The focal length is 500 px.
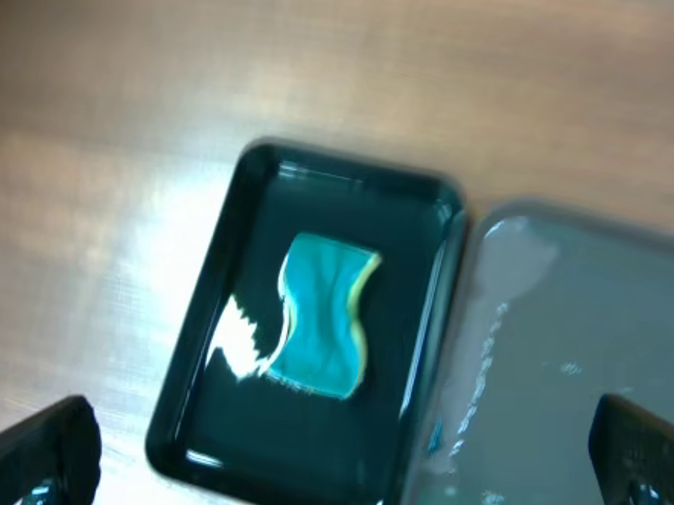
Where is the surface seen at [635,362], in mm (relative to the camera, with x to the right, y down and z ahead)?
(227, 84, 370)

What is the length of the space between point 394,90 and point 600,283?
0.240 metres

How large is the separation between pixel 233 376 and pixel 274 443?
0.199 ft

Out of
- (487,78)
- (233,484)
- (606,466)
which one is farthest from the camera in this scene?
(487,78)

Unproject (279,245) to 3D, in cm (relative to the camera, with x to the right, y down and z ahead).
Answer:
(-4.8, -0.6, 41.7)

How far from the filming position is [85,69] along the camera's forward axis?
0.481m

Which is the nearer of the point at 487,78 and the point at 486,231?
the point at 486,231

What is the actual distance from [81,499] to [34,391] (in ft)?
1.244

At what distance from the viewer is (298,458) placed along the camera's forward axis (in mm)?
375

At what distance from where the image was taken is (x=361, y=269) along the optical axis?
37.4 cm

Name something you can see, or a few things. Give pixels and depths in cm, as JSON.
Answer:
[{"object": "sponge", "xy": [323, 315], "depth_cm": 36.7}]

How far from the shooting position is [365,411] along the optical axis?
0.379 meters

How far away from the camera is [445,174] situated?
1.385 ft

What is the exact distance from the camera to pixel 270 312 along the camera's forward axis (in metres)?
0.404

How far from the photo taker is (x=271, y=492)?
0.366 m

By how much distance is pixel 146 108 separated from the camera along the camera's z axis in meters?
0.464

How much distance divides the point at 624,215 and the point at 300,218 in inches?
10.56

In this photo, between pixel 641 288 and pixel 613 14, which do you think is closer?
pixel 641 288
